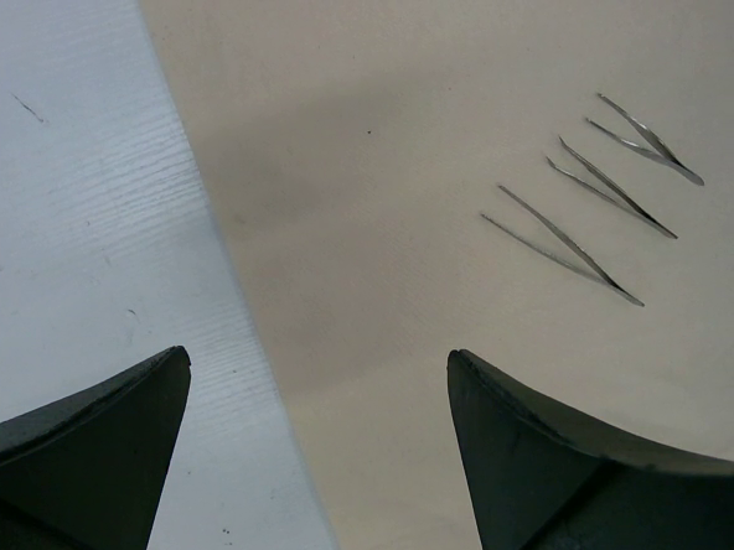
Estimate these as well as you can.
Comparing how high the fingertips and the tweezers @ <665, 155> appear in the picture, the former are lower.
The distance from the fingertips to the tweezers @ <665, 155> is 29 cm.
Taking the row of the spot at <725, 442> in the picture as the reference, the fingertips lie above it.
